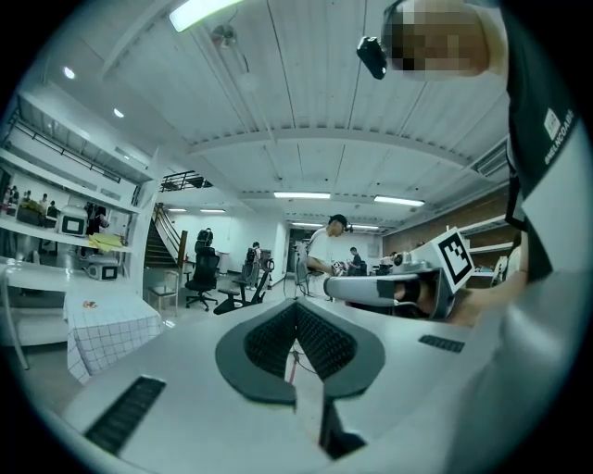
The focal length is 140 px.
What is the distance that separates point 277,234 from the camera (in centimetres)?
456.9

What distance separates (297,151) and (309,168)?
0.497m

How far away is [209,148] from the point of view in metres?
1.822

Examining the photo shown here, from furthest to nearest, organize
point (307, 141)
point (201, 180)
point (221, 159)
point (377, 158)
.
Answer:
point (201, 180) → point (221, 159) → point (377, 158) → point (307, 141)

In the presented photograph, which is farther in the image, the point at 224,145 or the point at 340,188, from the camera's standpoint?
the point at 340,188

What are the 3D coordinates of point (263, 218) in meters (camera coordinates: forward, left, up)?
(4.638, 1.029, 0.486)

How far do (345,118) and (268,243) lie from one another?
154.87 inches

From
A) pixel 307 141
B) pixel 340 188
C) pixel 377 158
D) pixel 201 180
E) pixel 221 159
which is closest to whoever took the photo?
pixel 307 141

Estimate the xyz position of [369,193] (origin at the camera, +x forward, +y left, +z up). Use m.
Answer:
(3.246, -1.915, 0.982)

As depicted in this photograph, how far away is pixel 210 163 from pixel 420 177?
432.9 cm

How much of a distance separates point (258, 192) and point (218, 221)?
209.8 centimetres

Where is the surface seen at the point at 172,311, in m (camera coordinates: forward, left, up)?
(1.635, 1.943, -1.275)

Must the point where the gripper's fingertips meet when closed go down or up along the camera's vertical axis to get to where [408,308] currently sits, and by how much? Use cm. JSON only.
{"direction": "down", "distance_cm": 3.2}

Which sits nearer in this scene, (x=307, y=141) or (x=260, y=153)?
(x=307, y=141)

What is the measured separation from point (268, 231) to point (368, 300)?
14.951ft

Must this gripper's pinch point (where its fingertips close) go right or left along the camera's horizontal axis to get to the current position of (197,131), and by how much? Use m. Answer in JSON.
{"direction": "left", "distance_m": 1.521}

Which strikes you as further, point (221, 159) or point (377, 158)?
point (221, 159)

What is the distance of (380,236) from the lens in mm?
4689

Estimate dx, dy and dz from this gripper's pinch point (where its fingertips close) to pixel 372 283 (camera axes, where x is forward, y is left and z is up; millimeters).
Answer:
(13, -70, 2)

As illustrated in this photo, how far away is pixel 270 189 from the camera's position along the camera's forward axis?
3.575 m

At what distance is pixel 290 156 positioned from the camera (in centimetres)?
229.6

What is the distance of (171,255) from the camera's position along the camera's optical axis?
3793 millimetres

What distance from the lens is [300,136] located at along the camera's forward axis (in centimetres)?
163.5

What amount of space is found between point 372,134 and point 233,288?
4355mm

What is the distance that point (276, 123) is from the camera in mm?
1601

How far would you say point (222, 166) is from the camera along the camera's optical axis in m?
2.628

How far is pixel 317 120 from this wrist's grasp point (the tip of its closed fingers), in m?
2.076
